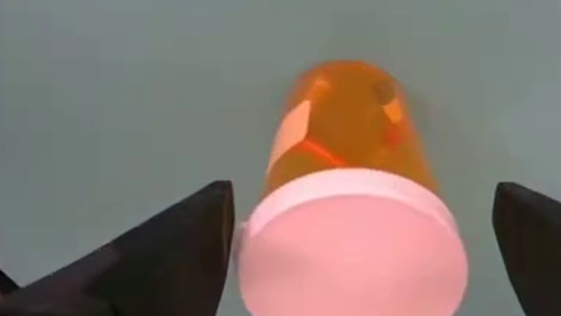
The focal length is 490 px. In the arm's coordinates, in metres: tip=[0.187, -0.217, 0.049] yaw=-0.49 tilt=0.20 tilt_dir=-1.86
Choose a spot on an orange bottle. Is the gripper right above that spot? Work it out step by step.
Orange bottle: pixel (352, 258)
Going straight down, the gripper lands at: (366, 201)
Offset right in the image: about -0.006 m
Offset up in the image: about 0.007 m (as if seen from straight overhead; perspective puts the point's pixel below the landing spot)
Image right, in the arm's axes = (cos(yaw), sin(yaw)) = (cos(-0.49), sin(-0.49)) = (0.882, -0.471)
Image up, in the arm's axes = (-sin(yaw), cos(yaw)) = (0.471, 0.882)
Move = offset right * image right + offset up * image up = -0.006 * (0.882, -0.471) + 0.007 * (0.471, 0.882) = (-0.002, 0.009) m
Goal = tip + move = (0.187, -0.217) + (-0.002, 0.009) = (0.185, -0.208) m
Distance to move = sqrt((-0.002)^2 + 0.009^2) = 0.009 m
Lined up (within 0.02 m)? 0.009 < 0.02, so yes
